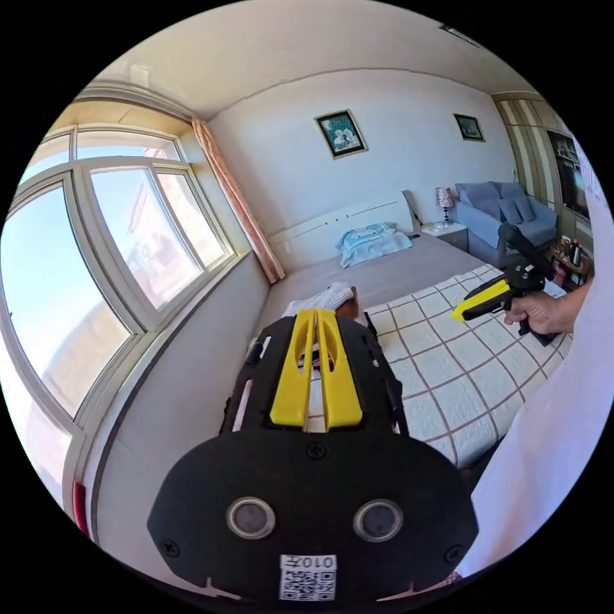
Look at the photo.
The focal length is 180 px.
**Question:** How far is pixel (410, 198) from where the picture was taken?
[a] 9.4 ft [b] 4.4 ft [c] 13.7 ft [d] 6.5 ft
**Answer:** d

**Question:** How far is pixel (391, 159) from where the picture was taken?
[a] 5.5 ft [b] 2.8 ft
**Answer:** a

**Question:** How far is pixel (356, 223) from where the picture was taken?
[a] 29.3 ft [b] 14.3 ft [c] 60.2 ft [d] 7.0 ft
**Answer:** d

**Question:** How far is pixel (303, 238) from where the picture was taken?
[a] 7.3 ft [b] 4.6 ft [c] 2.9 ft [d] 11.6 ft
**Answer:** a

**Question:** How far is pixel (388, 354) from where the picture was taken?
[a] 3.1 ft [b] 2.2 ft
**Answer:** b

**Question:** How far is pixel (400, 339) from where the picture was taken?
[a] 1.3 ft [b] 2.3 ft
**Answer:** b

**Question:** the depth at pixel (320, 171)?
[a] 10.2 ft [b] 1.9 ft [c] 5.8 ft [d] 3.3 ft
**Answer:** c

**Question:** Report the point-to-point distance between pixel (388, 354) and pixel (410, 198).
[a] 2.8 ft [b] 4.8 ft [c] 1.7 ft [d] 8.0 ft
**Answer:** d

